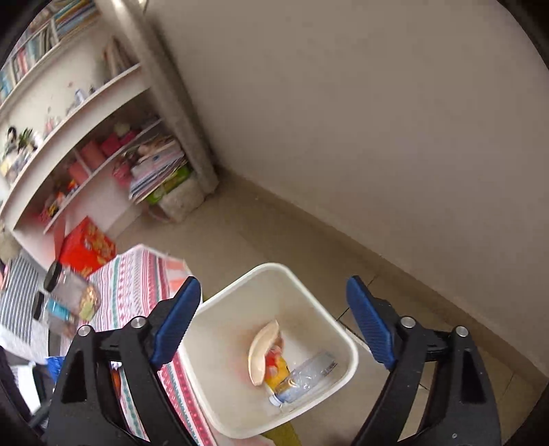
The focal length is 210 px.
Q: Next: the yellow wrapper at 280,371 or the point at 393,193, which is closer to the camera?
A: The point at 393,193.
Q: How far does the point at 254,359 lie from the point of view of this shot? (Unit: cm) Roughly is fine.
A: Roughly 39 cm.
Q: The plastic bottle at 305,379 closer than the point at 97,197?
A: Yes.
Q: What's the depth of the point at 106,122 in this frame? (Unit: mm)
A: Roughly 779 mm.
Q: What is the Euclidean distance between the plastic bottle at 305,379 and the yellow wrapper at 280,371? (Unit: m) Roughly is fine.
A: Roughly 0.06 m.
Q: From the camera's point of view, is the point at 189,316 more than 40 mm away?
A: Yes.
